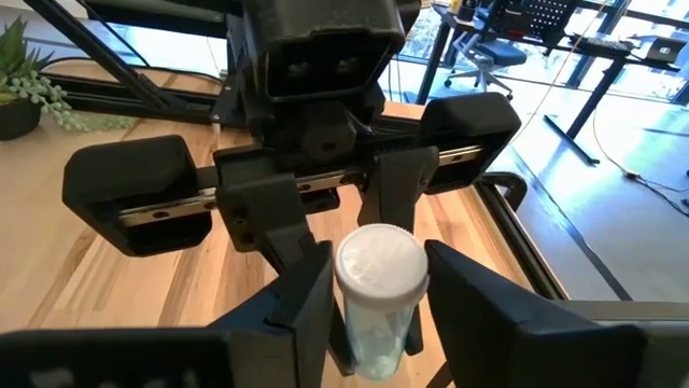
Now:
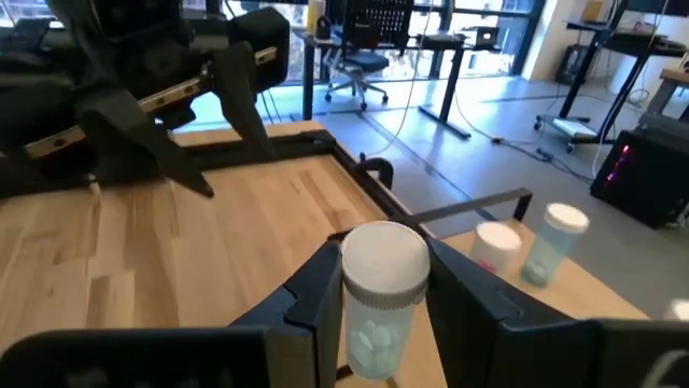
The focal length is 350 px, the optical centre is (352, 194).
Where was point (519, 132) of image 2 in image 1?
[664, 173]
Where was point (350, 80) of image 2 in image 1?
[476, 70]
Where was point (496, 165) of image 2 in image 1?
[623, 203]
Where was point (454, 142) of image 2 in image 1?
[577, 164]
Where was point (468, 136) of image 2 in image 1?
[596, 162]
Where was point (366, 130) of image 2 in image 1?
hidden
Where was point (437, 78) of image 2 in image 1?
[576, 87]
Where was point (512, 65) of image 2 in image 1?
[680, 91]
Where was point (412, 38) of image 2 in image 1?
[567, 37]
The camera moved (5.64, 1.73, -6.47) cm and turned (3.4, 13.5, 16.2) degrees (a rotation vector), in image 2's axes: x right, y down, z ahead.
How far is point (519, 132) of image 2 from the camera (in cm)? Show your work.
In image 1: (664, 173)
Lens distortion: small
Without the rotation = (664, 173) rotated by (-3.4, -13.5, -16.2) degrees = (527, 133)
Parallax in x = 527 - 519 = 8 px, too small to triangulate
Depth by eye: about 331.0 cm
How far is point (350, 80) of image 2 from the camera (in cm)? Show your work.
In image 1: (476, 70)
Lens distortion: small
Without the rotation = (476, 70) rotated by (-3.4, -13.5, -16.2) degrees = (355, 81)
Parallax in x = 355 - 350 = 5 px, too small to triangulate
Depth by eye: about 368.1 cm
